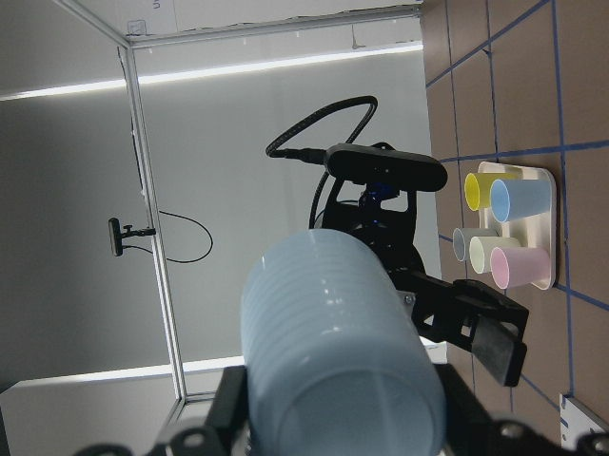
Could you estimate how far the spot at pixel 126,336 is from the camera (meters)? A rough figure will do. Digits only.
2.30
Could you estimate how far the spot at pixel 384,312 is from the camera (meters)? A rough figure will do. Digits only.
0.13
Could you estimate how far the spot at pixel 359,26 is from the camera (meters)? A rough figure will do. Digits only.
1.45
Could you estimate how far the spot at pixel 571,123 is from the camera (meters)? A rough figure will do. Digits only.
0.68
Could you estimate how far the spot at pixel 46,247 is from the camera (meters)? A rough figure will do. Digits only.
2.23
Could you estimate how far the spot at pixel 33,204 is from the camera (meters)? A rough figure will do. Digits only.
2.19
